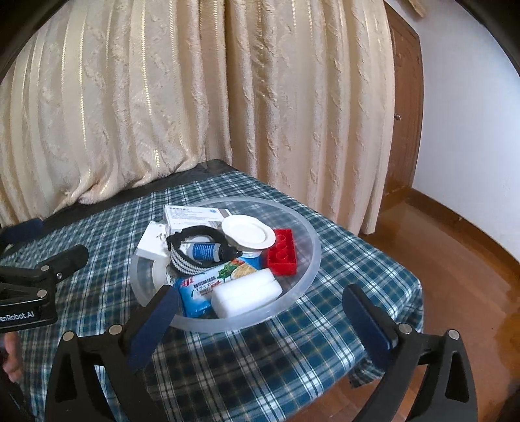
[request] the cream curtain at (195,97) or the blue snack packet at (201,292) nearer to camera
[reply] Closer: the blue snack packet
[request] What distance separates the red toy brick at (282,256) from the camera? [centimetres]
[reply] It's 22.3 cm away.
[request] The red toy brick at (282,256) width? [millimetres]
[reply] Probably around 34 mm.
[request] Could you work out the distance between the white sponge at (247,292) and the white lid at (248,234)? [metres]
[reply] It's about 0.091 m.
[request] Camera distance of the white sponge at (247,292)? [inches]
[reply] The camera is 5.9 in from the white sponge at (247,292).
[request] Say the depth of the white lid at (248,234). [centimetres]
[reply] Roughly 23.1 cm from the viewpoint.
